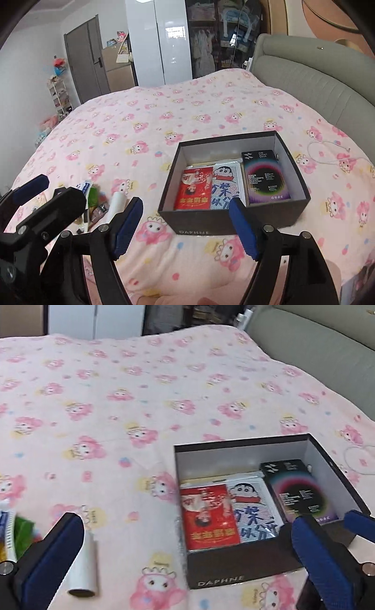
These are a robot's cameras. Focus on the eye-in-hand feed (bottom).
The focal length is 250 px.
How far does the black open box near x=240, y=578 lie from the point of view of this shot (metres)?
0.350

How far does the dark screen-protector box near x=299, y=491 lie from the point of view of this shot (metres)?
0.446

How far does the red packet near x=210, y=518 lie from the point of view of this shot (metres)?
0.413

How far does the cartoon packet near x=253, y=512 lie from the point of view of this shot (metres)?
0.417

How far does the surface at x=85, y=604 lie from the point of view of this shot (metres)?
0.287

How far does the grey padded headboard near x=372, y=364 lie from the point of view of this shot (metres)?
0.661

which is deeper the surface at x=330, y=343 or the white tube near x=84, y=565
surface at x=330, y=343

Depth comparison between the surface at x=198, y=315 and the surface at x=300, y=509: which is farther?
surface at x=198, y=315

